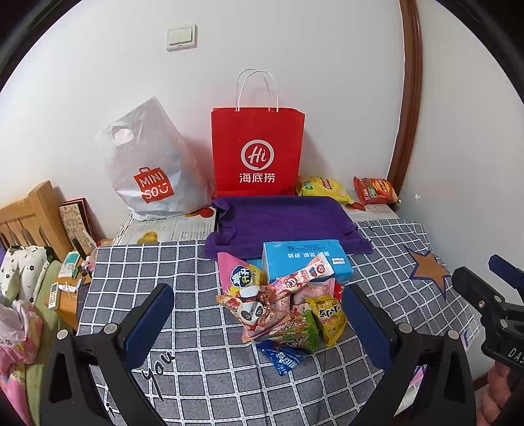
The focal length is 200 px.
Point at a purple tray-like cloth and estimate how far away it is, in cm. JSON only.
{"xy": [283, 223], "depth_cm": 51.7}
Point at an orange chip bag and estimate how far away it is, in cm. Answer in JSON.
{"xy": [375, 190], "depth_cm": 63.7}
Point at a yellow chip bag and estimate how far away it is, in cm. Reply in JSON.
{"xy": [323, 188], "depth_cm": 60.5}
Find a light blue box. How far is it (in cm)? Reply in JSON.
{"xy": [306, 261], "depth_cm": 34.0}
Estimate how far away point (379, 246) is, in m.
0.453
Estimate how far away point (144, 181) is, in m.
0.445
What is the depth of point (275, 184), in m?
0.548
